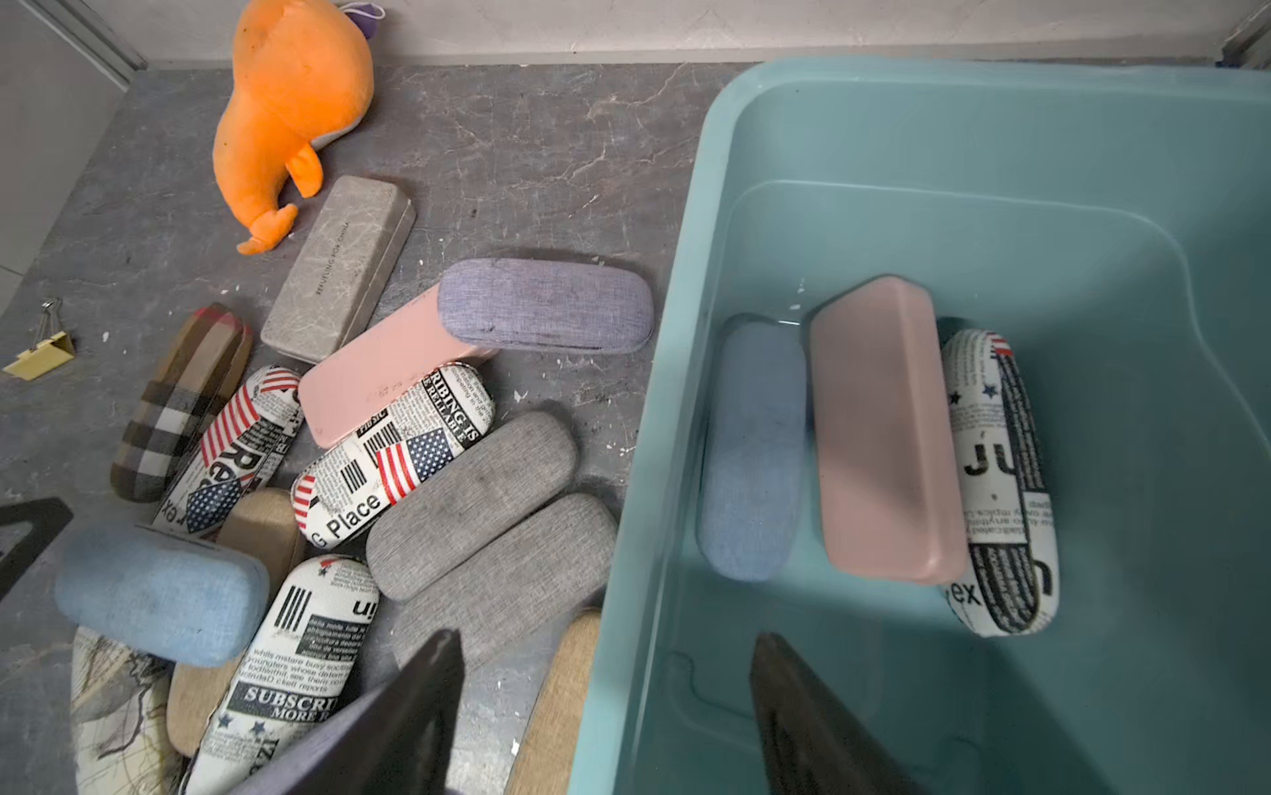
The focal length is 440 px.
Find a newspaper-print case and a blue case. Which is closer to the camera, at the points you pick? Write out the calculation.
Newspaper-print case: at (999, 482), depth ≈ 22.9 cm
Blue case: at (753, 447), depth ≈ 27.8 cm
Comparison: 22.9 < 27.8
Closer: newspaper-print case
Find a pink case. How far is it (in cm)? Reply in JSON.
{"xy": [884, 427], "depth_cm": 24.2}
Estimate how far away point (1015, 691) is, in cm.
23.0
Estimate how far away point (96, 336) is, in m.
0.44
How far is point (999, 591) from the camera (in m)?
0.22
